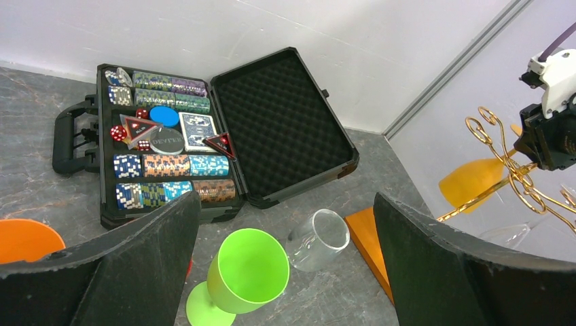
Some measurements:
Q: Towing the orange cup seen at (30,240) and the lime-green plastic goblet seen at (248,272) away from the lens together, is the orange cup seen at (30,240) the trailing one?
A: Yes
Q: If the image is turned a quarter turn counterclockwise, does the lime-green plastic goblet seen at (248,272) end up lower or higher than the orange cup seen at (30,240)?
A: Higher
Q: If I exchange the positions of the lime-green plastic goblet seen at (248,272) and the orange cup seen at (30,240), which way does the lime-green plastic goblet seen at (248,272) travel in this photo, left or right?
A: Left
